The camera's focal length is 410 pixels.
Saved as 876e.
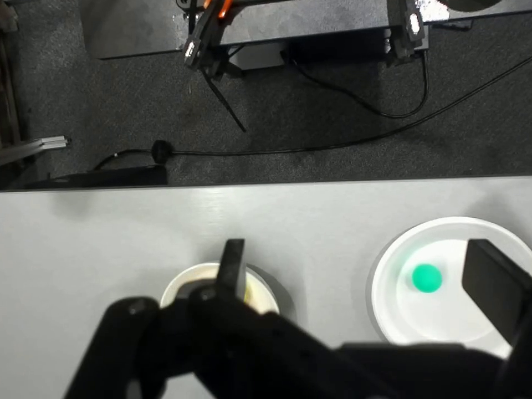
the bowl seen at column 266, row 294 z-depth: 60.4 centimeters.
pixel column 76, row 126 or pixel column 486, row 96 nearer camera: Pixel column 486, row 96.
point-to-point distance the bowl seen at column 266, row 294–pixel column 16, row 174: 135.4 centimeters.
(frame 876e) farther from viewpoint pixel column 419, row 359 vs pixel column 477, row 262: Pixel column 477, row 262.
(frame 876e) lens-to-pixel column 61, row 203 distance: 67.2 centimeters.
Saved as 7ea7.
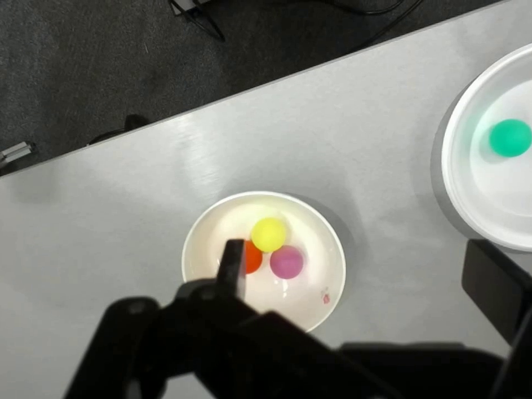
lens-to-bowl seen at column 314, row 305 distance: 45.7 centimeters.
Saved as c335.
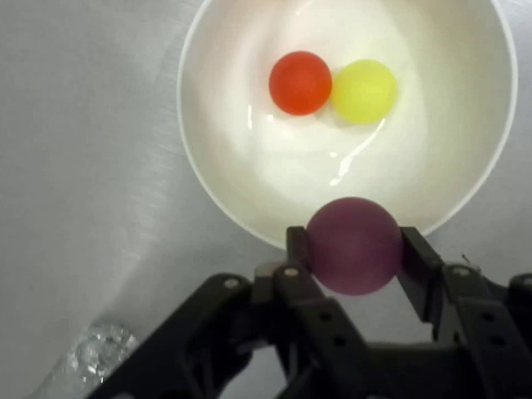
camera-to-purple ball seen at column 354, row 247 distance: 14.5 centimeters.
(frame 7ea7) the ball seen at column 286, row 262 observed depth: 45.7 centimeters.
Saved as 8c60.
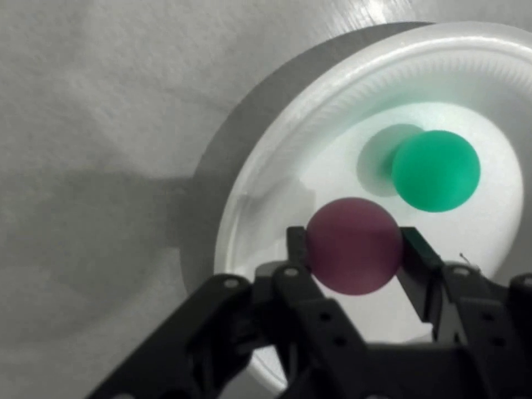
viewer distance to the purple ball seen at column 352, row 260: 14.6 centimeters.
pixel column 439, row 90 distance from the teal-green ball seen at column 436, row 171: 4.2 centimeters.
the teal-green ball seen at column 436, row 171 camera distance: 17.8 centimeters.
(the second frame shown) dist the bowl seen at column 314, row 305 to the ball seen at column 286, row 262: 5.7 centimeters.
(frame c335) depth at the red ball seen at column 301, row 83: 24.0 centimeters.
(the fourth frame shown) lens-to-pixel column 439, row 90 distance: 19.1 centimeters.
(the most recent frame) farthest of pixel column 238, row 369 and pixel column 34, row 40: Pixel column 34, row 40.
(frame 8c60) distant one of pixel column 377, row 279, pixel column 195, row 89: Pixel column 195, row 89.
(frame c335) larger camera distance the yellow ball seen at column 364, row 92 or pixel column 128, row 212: Pixel column 128, row 212.
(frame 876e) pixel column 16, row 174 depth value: 155.3 centimeters.
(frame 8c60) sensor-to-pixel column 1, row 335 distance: 20.4 centimeters.
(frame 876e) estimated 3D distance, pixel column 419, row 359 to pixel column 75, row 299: 71.6 centimeters.
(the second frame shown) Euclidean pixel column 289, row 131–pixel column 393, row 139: 11.6 centimeters.
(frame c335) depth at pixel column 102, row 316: 36.8 centimeters.
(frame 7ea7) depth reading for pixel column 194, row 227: 42.8 centimeters.
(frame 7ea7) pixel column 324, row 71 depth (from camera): 43.7 centimeters.
